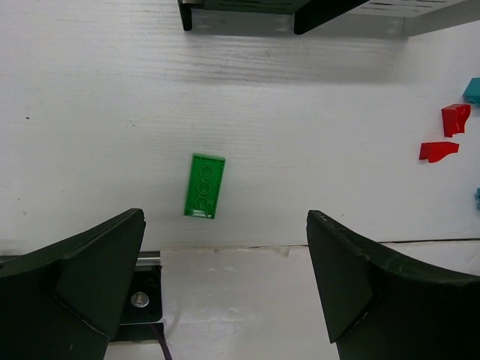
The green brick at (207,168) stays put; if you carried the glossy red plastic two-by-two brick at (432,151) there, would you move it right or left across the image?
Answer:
Left
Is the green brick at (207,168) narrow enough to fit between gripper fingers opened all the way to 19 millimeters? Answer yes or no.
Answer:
No
